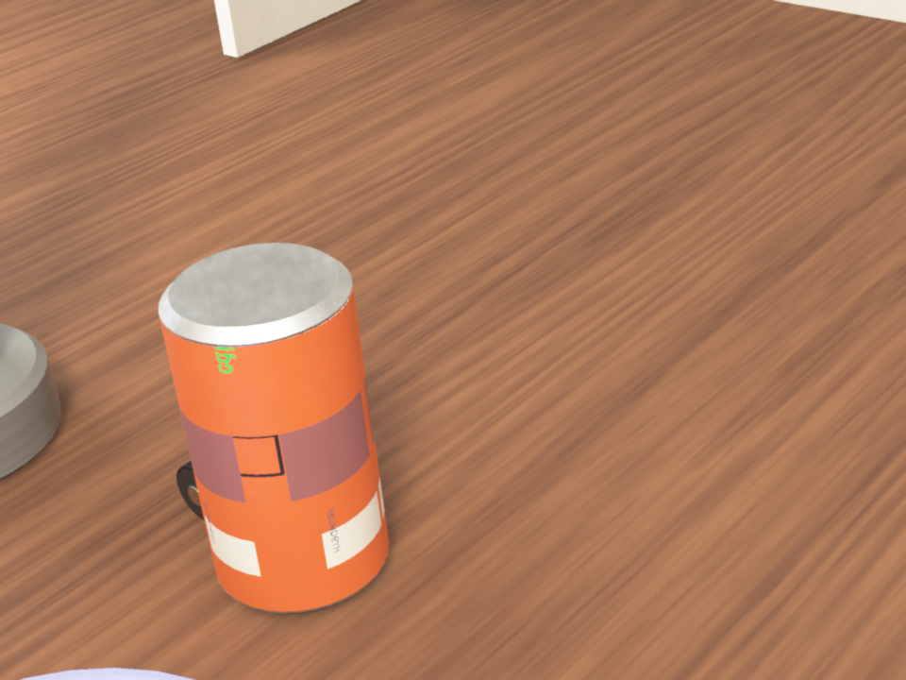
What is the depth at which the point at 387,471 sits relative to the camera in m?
0.601

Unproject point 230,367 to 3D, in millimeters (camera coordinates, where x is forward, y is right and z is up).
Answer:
(472, -72, -9)

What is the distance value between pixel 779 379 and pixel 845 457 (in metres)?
0.062

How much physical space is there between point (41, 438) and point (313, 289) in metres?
0.203

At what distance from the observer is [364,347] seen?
68.7 centimetres

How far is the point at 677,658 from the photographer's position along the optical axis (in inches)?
19.49

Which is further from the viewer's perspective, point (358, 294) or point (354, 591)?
point (358, 294)

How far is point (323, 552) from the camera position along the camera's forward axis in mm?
515

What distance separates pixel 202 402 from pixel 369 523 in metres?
0.081

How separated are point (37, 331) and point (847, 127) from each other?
1.542 feet

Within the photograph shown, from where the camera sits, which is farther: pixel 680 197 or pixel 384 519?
pixel 680 197

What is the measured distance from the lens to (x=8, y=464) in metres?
0.614

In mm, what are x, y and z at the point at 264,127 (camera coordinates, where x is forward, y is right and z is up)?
(927, -120, 135)

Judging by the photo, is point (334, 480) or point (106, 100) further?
point (106, 100)

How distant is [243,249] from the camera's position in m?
0.514

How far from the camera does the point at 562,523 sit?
1.844ft

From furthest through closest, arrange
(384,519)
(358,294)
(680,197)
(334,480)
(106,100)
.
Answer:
1. (106,100)
2. (680,197)
3. (358,294)
4. (384,519)
5. (334,480)

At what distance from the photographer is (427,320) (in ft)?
2.307

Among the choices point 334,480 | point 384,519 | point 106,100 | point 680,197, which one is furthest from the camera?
point 106,100

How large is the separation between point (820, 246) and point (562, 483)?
0.230m

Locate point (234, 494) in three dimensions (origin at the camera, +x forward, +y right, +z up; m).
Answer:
(0.501, -0.075, -0.053)

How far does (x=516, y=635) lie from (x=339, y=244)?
0.321 meters

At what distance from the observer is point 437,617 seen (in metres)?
0.523
